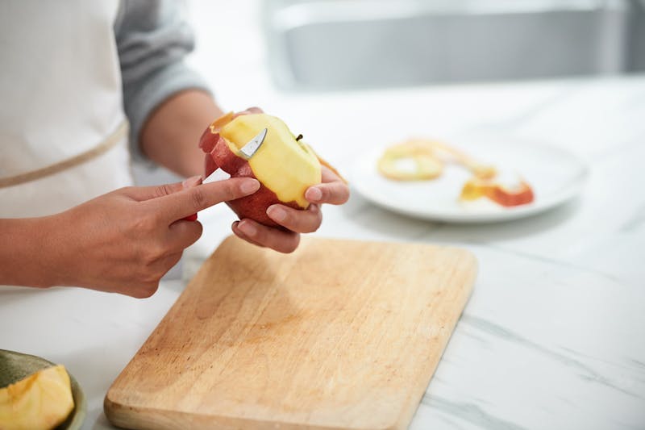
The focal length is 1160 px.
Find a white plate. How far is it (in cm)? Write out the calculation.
Pixel: (447, 189)
Endpoints: (358, 190), (587, 171)
Size in pixels = √((587 - 358)² + (190 - 171)²) = 230 px
True size ≈ 21.5 cm
Depth = focal length · true size / size in pixels = 1160 · 21.5 / 230 = 108.4 cm
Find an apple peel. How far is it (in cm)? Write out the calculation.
Pixel: (497, 192)
Endpoints: (462, 189), (534, 196)
Size in pixels = √((534 - 462)² + (196 - 189)²) = 72 px
True size ≈ 6.4 cm
Depth = focal length · true size / size in pixels = 1160 · 6.4 / 72 = 103.1 cm
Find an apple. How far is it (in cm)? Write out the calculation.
Pixel: (265, 164)
Endpoints: (210, 124), (307, 202)
Size in pixels = √((307 - 210)² + (202 - 124)²) = 124 px
True size ≈ 9.1 cm
Depth = focal length · true size / size in pixels = 1160 · 9.1 / 124 = 85.1 cm
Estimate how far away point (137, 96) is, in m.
1.09
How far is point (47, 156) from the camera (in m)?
0.94
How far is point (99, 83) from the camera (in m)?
0.98
